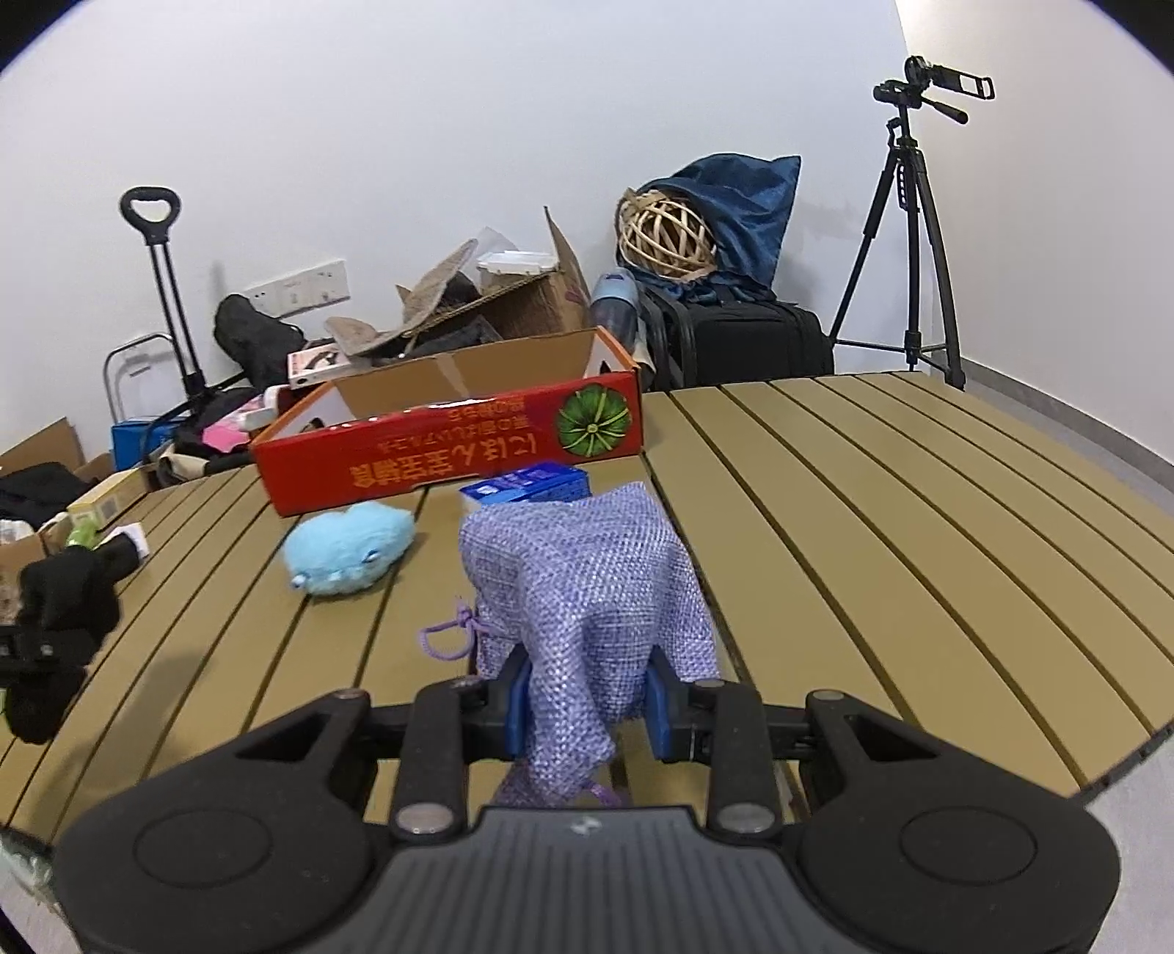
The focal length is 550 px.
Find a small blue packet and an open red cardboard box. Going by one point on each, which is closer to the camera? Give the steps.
Small blue packet: at (525, 483), depth ~ 35.4 cm
Open red cardboard box: at (447, 456), depth ~ 42.2 cm
Depths: 35.4 < 42.2
Closer: small blue packet
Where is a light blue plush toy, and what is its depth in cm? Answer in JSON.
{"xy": [348, 551], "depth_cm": 30.0}
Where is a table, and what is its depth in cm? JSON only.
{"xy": [916, 514], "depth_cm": 31.3}
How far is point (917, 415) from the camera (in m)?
0.466
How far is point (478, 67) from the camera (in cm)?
81.4
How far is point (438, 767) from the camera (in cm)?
6.7
